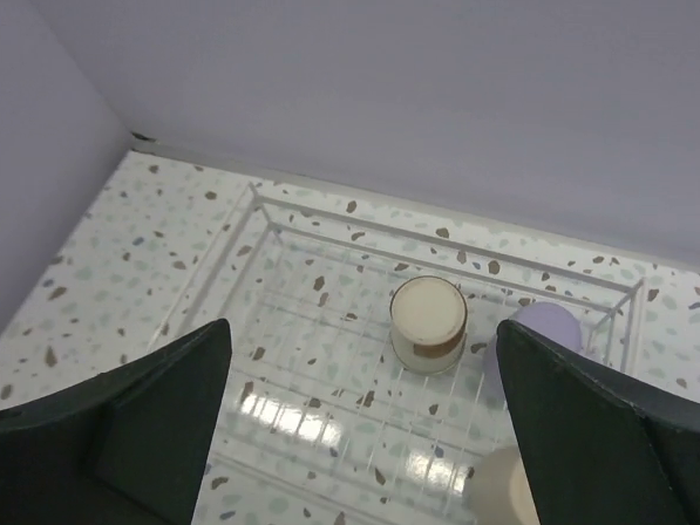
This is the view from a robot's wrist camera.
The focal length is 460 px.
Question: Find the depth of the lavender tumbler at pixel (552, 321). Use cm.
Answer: It's 35.9cm away.

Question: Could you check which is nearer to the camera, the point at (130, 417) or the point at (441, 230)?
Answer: The point at (130, 417) sits closer.

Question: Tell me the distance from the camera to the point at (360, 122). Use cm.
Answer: I'd say 54.5cm.

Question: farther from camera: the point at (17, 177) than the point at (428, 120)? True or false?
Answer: true

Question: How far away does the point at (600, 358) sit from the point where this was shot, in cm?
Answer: 48.4cm, roughly.

